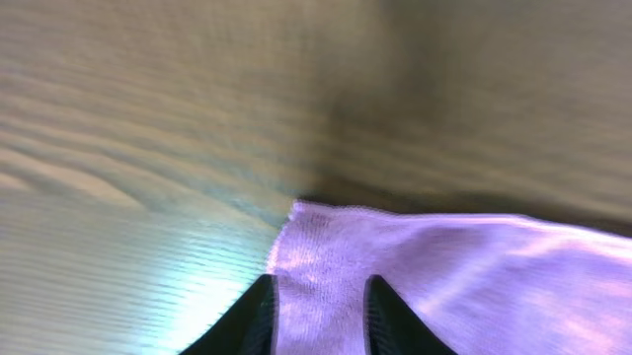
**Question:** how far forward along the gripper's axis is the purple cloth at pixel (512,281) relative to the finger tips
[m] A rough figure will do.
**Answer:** 0.07

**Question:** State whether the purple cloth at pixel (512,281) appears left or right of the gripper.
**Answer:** right

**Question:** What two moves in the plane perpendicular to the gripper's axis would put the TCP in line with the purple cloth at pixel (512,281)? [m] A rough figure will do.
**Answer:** 0.11 right; 0.06 down

